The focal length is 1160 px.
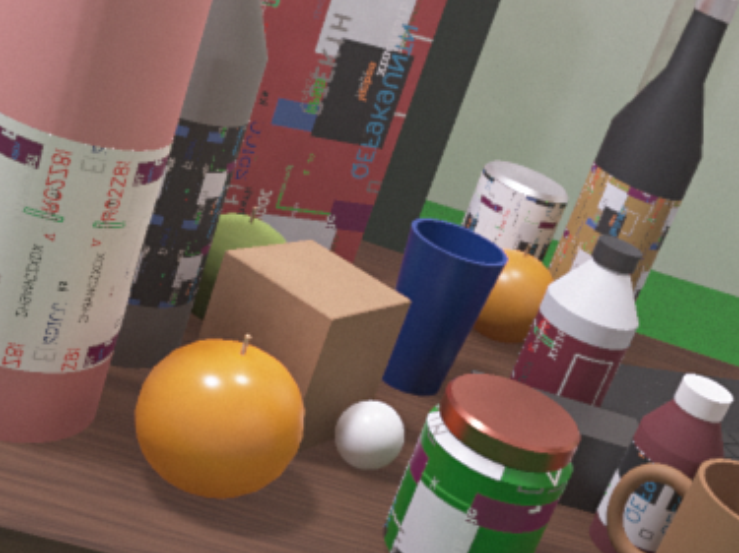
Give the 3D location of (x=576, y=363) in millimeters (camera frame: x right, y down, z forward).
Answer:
(130, 54, 722)

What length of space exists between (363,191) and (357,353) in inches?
10.18

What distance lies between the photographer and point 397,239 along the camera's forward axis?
2859 mm

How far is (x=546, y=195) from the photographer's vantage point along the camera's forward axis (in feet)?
3.020

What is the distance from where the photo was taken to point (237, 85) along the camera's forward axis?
0.633 metres

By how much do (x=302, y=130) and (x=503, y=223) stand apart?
0.607ft

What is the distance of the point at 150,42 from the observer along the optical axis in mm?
520

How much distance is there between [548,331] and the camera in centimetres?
72.8

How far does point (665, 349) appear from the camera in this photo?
1.022m

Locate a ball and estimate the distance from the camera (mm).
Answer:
(369, 435), 640 mm

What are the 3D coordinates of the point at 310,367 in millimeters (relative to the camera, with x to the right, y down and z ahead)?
(-31, 48, 626)

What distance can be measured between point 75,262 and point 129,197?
0.124 ft

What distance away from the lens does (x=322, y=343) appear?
61.9 cm

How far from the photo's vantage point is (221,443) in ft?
1.806

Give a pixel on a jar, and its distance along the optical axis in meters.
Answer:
(481, 487), 0.545 meters

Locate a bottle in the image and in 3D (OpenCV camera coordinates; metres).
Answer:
(669,445), at (0.166, 0.094, 0.628)
